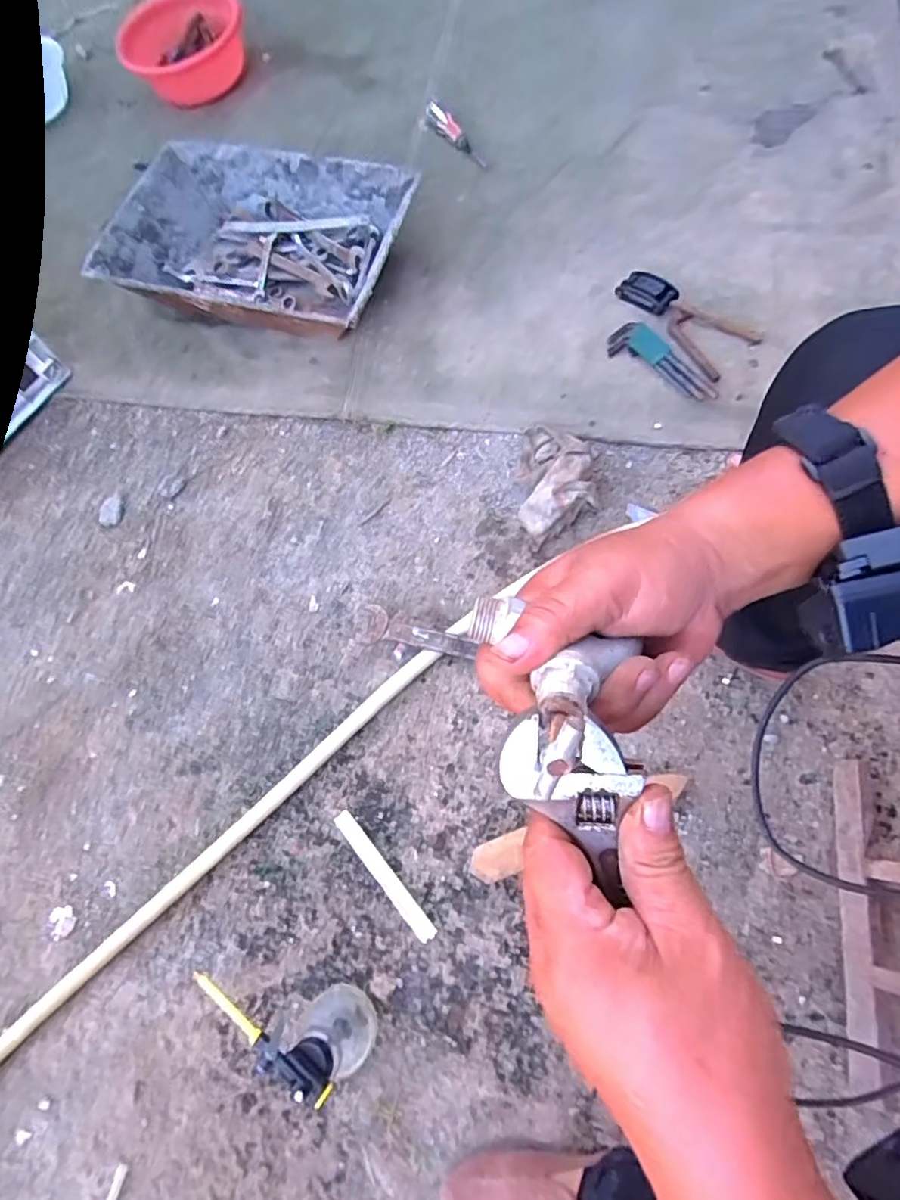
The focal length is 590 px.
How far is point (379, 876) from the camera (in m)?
0.71
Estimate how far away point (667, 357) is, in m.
0.88
